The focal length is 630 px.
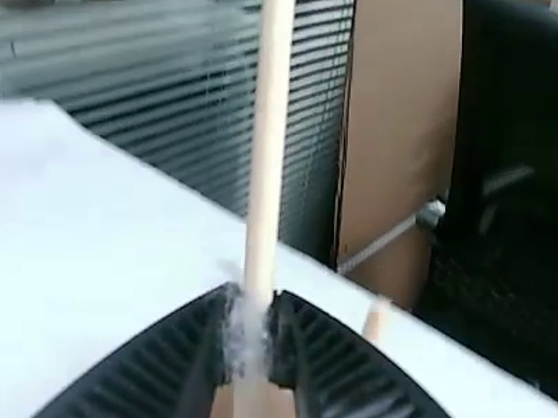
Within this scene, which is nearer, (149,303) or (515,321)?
(149,303)

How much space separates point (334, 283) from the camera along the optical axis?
0.459 metres

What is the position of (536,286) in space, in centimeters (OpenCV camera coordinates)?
(26.8, 8.1, 65.6)

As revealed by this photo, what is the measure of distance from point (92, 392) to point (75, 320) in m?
0.318

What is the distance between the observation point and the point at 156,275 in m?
0.443

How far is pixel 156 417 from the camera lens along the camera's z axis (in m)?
0.094

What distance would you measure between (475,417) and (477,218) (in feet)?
1.182

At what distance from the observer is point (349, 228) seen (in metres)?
1.174

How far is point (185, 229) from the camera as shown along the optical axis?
494 millimetres

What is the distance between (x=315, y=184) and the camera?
47.63 inches

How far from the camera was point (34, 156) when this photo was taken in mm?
553

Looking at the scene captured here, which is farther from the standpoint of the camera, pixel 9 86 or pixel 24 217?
pixel 9 86

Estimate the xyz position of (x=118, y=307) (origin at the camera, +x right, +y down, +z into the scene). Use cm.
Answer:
(-10.5, 6.5, 41.3)

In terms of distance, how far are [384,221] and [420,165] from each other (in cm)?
13.8

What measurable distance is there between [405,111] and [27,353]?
36.00 inches

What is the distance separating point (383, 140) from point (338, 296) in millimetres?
733

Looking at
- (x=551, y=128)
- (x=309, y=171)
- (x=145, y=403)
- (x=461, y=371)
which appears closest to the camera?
(x=145, y=403)

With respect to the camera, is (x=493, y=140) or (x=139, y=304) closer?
(x=139, y=304)

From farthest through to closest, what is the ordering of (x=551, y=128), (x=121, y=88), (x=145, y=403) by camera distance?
(x=121, y=88) > (x=551, y=128) > (x=145, y=403)

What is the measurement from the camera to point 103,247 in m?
0.461

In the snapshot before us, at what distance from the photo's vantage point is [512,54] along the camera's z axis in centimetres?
53.9

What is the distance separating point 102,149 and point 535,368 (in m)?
0.499

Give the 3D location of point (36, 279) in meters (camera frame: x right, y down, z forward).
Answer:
(-0.163, 0.048, 0.424)
